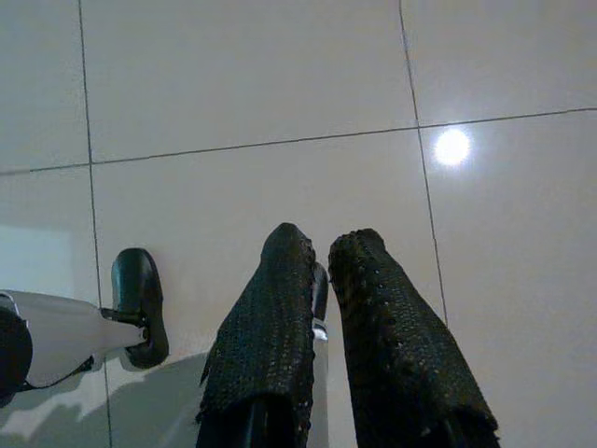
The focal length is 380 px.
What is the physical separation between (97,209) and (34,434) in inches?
15.01

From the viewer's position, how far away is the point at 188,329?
0.626 m

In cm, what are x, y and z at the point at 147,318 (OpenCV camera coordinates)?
(-23.0, 15.6, 57.2)

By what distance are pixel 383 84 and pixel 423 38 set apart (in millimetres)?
115

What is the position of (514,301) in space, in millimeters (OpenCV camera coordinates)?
(368, 142, 629)

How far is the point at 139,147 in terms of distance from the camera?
65.1 centimetres

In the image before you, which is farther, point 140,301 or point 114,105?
point 114,105

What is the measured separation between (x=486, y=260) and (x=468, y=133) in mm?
223

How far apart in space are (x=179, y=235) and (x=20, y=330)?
33.3 cm

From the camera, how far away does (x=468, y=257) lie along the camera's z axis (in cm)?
63.6

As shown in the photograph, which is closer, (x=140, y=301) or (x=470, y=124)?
(x=140, y=301)

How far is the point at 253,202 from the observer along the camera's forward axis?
63.4 centimetres

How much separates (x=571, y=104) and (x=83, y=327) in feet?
2.713

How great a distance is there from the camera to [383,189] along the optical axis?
644mm

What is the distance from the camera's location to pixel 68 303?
1.275 ft

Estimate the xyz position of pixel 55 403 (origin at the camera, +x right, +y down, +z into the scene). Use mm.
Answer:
(-401, 309, 614)

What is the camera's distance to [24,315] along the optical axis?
1.050 ft

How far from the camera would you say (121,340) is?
0.496 meters

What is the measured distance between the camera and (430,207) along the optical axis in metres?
0.644

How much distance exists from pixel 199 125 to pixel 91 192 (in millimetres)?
216
